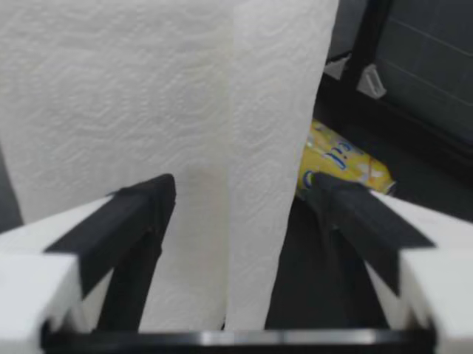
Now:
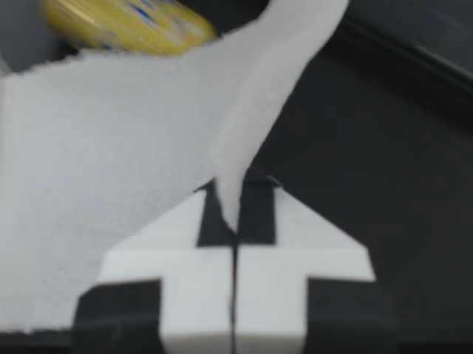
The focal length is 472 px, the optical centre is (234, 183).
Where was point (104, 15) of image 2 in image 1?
[307, 162]
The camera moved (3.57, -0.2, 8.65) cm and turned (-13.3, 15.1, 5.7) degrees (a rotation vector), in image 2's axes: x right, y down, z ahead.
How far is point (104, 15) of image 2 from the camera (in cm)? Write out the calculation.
Same point in image 1: (307, 162)
Lens distortion: small
Without the rotation = (307, 162) rotated by (13.3, -15.1, -5.7) degrees = (174, 48)
Shift in x = 174 - 104 = 70 px
Pixels from centre = 174 - 234 = -60 px
Depth = (focal length · move right - pixels from centre · move ahead) / shift = (472 · 3.57 - (-60) · 8.65) / 70 = (1685.04 - (-519)) / 70 = 2204.04 / 70 = 31.5 cm
